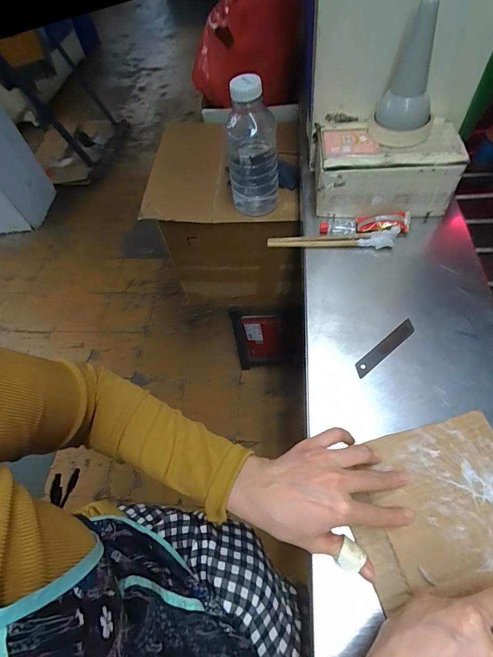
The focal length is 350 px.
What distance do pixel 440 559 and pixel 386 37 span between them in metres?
0.622

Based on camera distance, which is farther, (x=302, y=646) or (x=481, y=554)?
(x=302, y=646)

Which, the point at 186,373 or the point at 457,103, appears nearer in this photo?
the point at 457,103

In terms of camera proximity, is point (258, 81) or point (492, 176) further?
point (492, 176)

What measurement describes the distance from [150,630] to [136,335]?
4.084 ft

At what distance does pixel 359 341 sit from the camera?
1.413ft

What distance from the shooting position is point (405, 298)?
0.463m

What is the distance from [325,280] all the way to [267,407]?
31.96 inches

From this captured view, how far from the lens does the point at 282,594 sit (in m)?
0.378

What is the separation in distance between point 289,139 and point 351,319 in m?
0.553

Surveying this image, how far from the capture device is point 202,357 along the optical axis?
1.366 m

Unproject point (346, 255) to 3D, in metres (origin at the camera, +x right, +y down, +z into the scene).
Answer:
(0.149, -0.108, 0.518)

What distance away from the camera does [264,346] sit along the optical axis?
3.902 ft

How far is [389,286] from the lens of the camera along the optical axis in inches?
18.87

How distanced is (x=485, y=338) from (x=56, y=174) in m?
2.207

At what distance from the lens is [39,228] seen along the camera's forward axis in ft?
5.947

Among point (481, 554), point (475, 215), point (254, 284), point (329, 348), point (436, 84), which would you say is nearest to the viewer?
point (481, 554)

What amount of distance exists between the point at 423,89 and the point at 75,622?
63.7cm

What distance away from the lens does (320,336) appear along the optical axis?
1.439ft

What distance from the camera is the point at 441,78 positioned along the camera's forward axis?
1.663 feet

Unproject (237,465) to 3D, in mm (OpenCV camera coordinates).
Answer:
(-8, 121, 310)

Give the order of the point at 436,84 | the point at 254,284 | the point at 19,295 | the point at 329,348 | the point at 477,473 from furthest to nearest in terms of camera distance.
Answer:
the point at 19,295 → the point at 254,284 → the point at 436,84 → the point at 329,348 → the point at 477,473

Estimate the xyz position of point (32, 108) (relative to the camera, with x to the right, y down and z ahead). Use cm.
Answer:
(-121.7, -125.4, 198.3)
